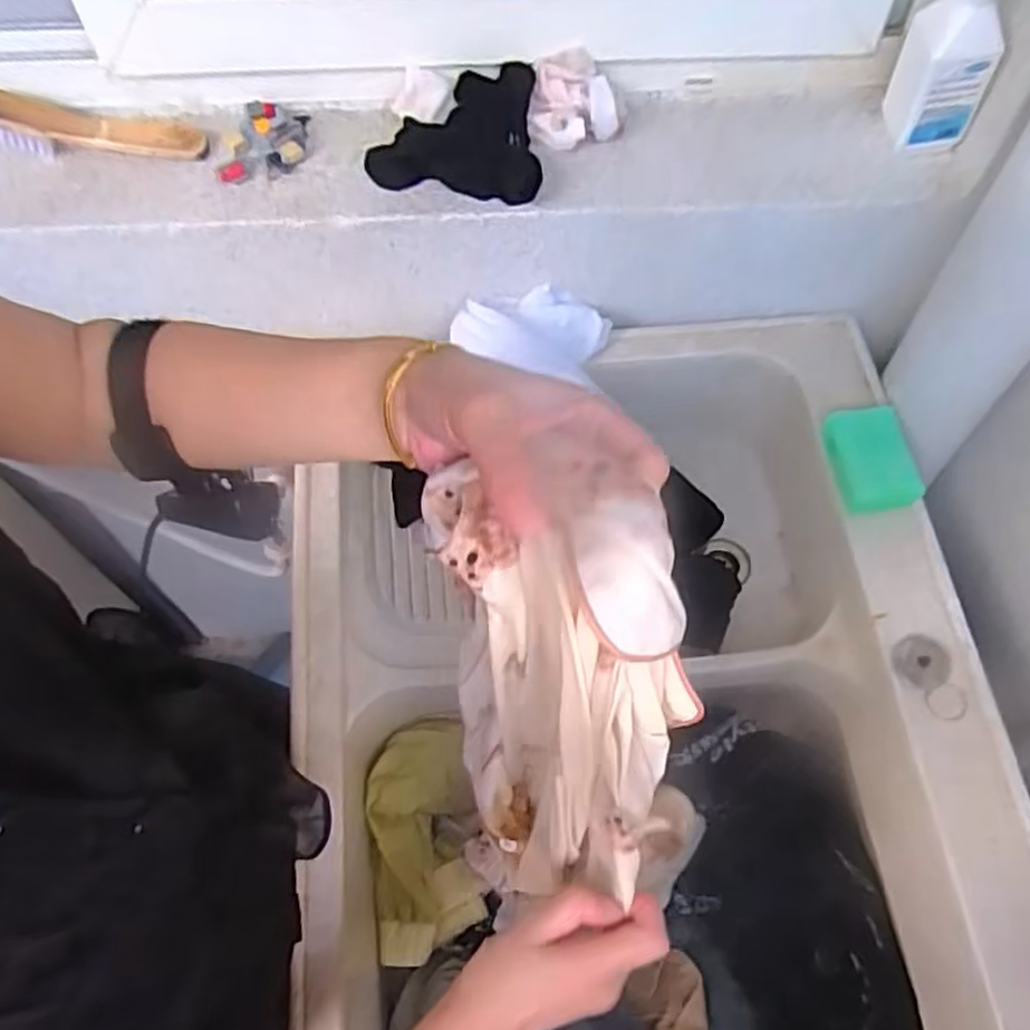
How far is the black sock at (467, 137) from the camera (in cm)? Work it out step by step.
Edge pixels: (364, 166), (542, 167)
Real span ≈ 16.3 cm
Span in the image = √((542 − 364)² + (167 − 166)²) = 178 px
Focal length ≈ 770 px
Distance = focal length × real span ÷ span in the image = 770 × 16.3 ÷ 178 = 70.5 cm
